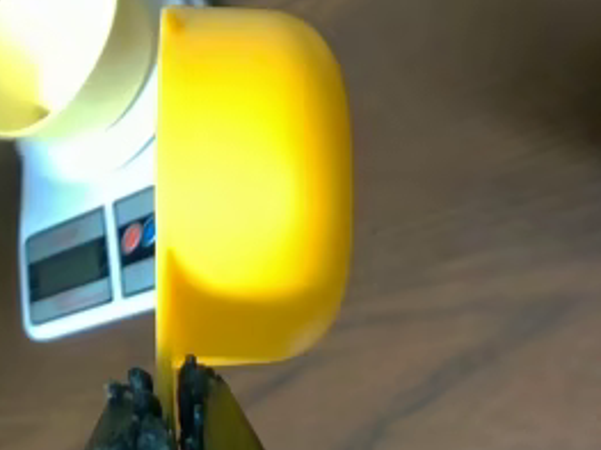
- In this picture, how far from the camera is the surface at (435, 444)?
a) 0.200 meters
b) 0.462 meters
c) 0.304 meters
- c) 0.304 meters
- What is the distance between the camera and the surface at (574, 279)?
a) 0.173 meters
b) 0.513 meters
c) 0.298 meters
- c) 0.298 meters
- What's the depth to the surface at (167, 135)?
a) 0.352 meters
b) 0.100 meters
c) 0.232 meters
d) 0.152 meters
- b) 0.100 meters
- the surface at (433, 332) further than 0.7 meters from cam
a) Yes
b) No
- b) No
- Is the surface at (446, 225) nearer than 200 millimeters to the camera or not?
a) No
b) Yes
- a) No
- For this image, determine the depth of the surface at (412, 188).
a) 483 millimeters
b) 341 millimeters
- b) 341 millimeters
